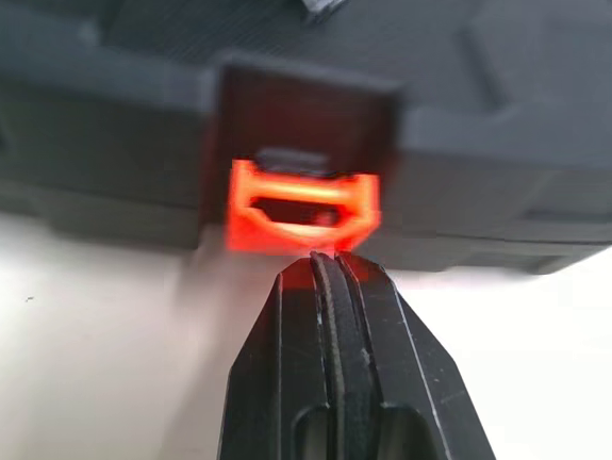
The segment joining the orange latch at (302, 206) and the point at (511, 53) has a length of 5.5 centimeters.
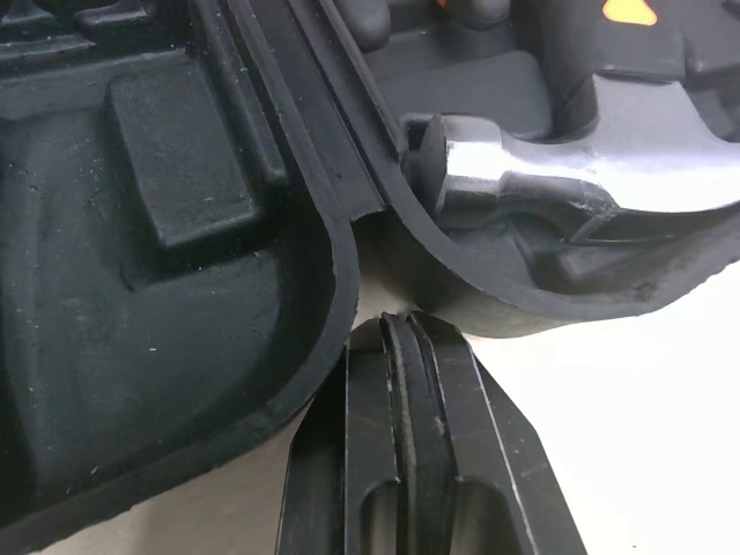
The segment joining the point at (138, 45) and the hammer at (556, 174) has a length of 10.0 centimeters.
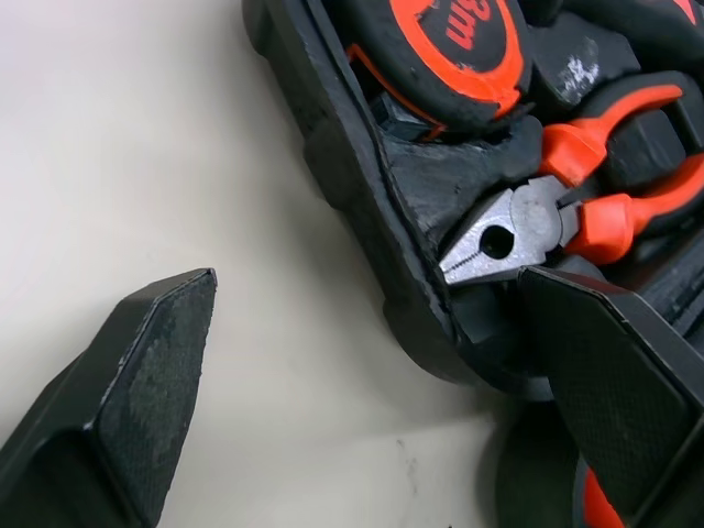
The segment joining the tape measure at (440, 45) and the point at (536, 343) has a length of 7.1 centimeters.
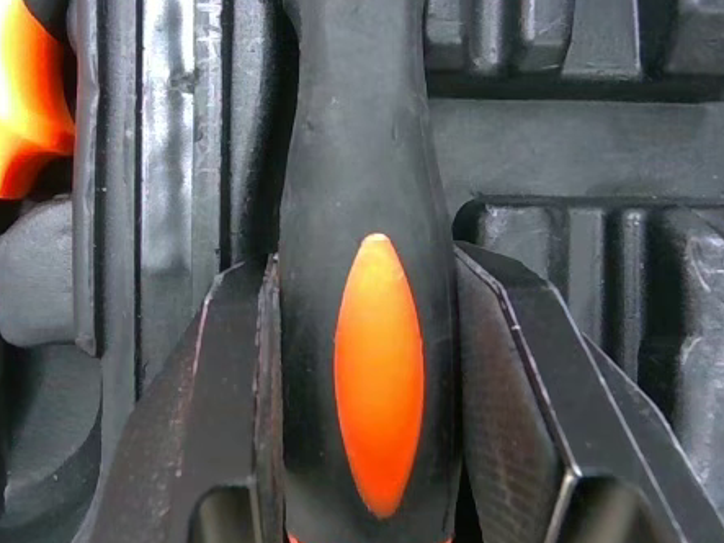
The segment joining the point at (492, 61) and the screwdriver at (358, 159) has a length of 3.8 centimeters.
